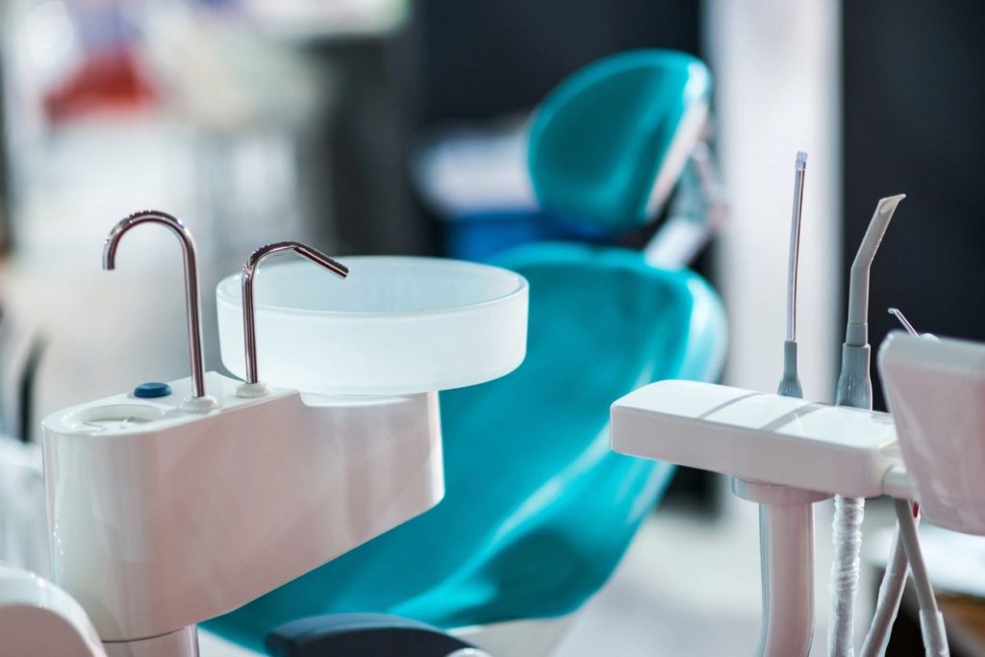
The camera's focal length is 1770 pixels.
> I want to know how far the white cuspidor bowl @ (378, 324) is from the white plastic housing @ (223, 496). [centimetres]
17.9 centimetres.
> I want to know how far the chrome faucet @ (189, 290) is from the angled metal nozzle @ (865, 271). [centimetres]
51.5 centimetres.
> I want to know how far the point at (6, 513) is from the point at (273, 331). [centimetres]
66.2 centimetres.
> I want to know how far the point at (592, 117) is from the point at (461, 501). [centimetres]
46.7 centimetres.
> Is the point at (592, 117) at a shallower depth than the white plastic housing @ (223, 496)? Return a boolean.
False
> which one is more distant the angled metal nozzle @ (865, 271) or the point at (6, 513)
The point at (6, 513).
